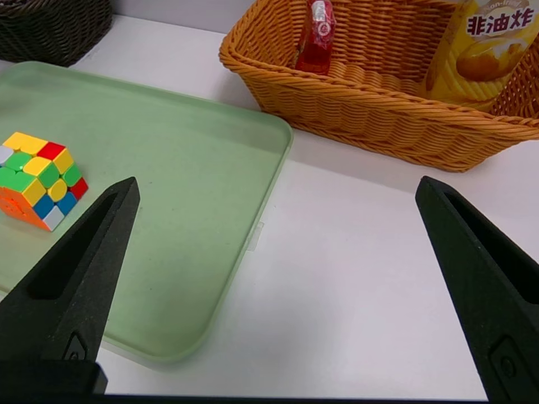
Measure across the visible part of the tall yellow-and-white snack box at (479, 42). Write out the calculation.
Real size: about 6.4 cm
Endpoints: (448, 24), (517, 64)
Apparent size = sqrt((517 - 448)^2 + (64 - 24)^2) = 80 px
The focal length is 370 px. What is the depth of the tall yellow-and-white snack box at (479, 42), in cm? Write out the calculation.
Depth = focal length * real size / apparent size = 370 * 6.4 / 80 = 29.6 cm
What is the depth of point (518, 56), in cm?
29.5
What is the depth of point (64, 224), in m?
0.331
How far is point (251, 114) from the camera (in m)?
0.404
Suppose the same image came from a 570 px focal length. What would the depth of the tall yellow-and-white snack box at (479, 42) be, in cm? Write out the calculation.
Depth = focal length * real size / apparent size = 570 * 6.4 / 80 = 45.6 cm
